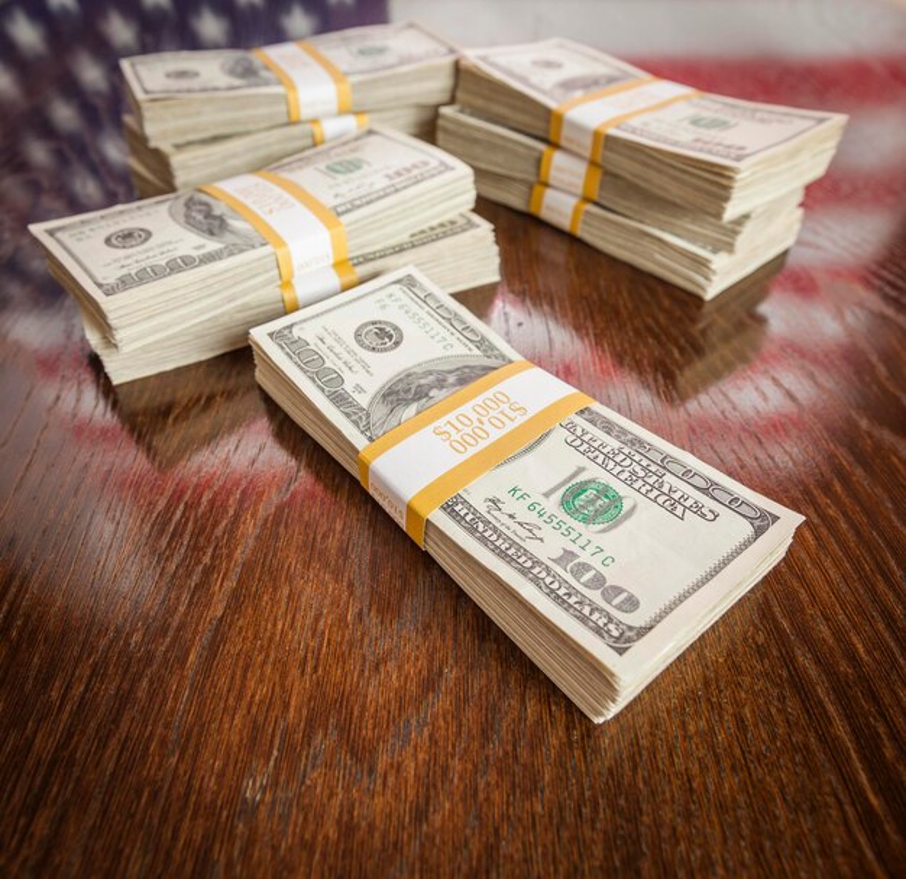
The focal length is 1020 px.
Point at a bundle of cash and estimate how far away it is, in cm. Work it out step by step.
Position in the image: (524, 485)
Opposite edges: (285, 316), (711, 620)
Apparent size = √((711 − 285)² + (620 − 316)²) = 523 px
Physical size ≈ 14.4 cm
Depth = focal length × physical size / apparent size = 1020 × 14.4 / 523 = 28.1 cm
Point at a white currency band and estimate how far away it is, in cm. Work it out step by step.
Position in the image: (442, 453)
Opposite edges: (371, 494), (553, 375)
Apparent size = √((553 − 371)² + (494 − 375)²) = 217 px
Physical size ≈ 6.1 cm
Depth = focal length × physical size / apparent size = 1020 × 6.1 / 217 = 28.7 cm
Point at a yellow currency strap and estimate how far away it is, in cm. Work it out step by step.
Position in the image: (478, 459)
Opposite edges: (365, 488), (579, 393)
Apparent size = √((579 − 365)² + (488 − 393)²) = 234 px
Physical size ≈ 6.6 cm
Depth = focal length × physical size / apparent size = 1020 × 6.6 / 234 = 28.8 cm
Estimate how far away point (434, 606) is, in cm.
27.7
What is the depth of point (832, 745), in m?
0.25
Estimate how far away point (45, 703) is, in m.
0.25
